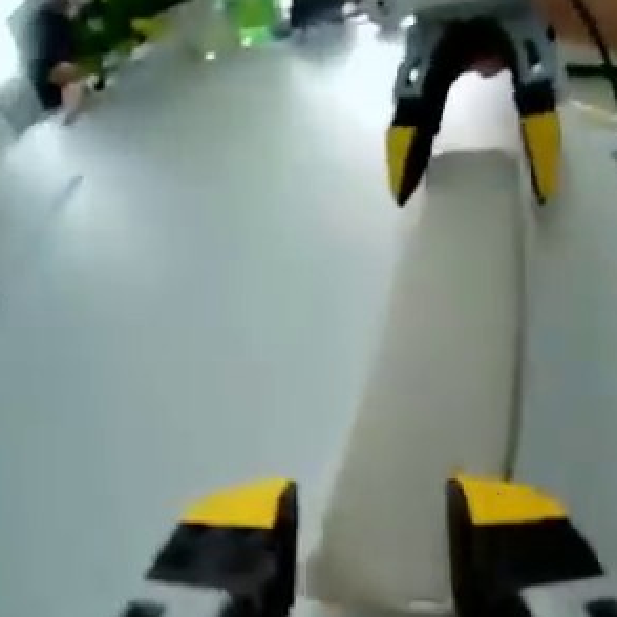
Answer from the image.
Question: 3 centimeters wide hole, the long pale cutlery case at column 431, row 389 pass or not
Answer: No.

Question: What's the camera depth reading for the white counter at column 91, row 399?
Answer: Somewhere near 21.4 centimeters.

